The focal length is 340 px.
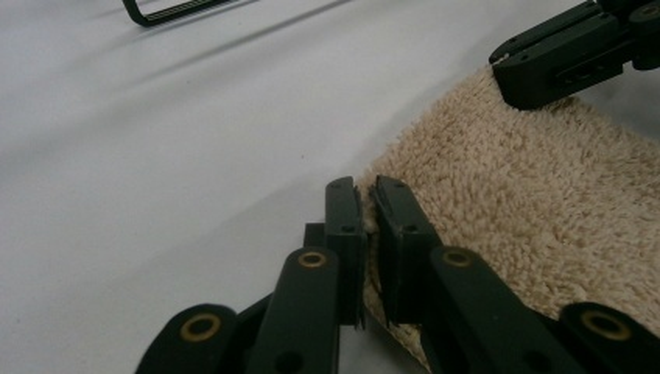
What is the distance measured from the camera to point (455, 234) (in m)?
0.097

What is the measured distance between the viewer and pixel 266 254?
107mm

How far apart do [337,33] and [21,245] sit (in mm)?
142

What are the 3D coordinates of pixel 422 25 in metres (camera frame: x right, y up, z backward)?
(0.047, 0.083, -0.172)

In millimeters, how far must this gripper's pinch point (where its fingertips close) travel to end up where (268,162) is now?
37

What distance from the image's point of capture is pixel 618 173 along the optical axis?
11.6cm

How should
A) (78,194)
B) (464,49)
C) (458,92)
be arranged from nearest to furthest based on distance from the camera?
(78,194) → (458,92) → (464,49)

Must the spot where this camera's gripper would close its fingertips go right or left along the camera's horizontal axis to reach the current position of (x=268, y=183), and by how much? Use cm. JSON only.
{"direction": "left", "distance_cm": 3.1}

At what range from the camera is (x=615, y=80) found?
181mm

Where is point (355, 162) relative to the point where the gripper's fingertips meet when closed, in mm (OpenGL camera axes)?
(0, 17, -15)

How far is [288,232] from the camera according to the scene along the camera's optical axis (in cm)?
11.2

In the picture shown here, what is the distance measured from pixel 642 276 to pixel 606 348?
0.066 metres

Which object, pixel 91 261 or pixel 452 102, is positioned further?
pixel 452 102

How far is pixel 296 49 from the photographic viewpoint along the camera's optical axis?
0.489 ft

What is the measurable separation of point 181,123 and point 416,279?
0.319ft

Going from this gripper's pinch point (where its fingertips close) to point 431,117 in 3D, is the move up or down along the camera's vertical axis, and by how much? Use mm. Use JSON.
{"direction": "up", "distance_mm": 31}

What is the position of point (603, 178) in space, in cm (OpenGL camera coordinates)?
(9.3, 0.3, -11.4)

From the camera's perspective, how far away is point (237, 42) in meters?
0.144

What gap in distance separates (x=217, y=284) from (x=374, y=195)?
0.176 ft

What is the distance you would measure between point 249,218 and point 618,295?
0.361 ft

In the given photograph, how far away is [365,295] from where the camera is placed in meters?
0.089

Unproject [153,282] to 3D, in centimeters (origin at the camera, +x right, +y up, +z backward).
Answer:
(-5.1, -2.8, -9.8)

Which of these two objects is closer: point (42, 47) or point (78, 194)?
point (78, 194)

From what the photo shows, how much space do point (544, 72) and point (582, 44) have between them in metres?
0.014

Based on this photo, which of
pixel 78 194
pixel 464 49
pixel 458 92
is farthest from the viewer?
pixel 464 49

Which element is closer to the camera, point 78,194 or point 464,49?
point 78,194

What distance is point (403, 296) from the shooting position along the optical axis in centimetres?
7.6
